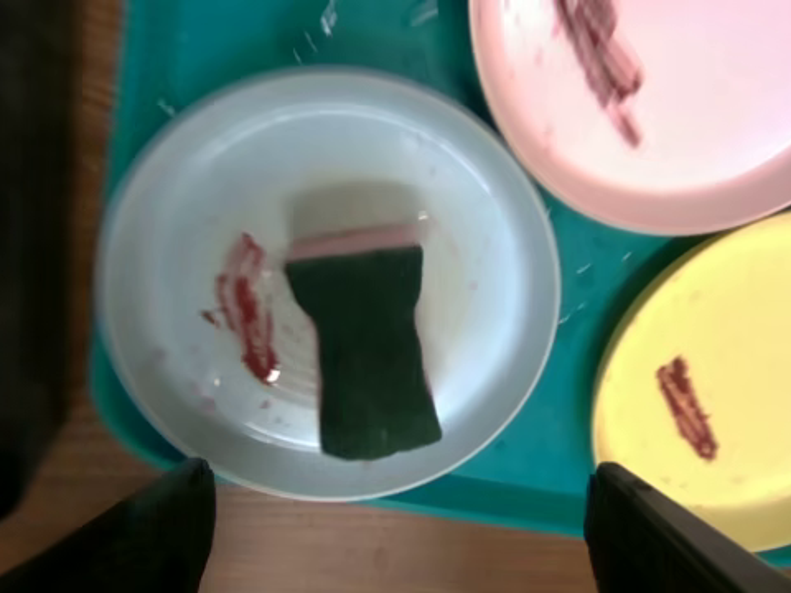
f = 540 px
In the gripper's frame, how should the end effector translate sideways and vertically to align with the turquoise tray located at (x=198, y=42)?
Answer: 76 mm to the left / 71 mm up
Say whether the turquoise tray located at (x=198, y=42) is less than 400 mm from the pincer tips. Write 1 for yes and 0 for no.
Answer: 1
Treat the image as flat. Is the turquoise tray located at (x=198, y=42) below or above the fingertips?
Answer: above
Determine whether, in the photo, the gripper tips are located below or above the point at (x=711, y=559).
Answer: above
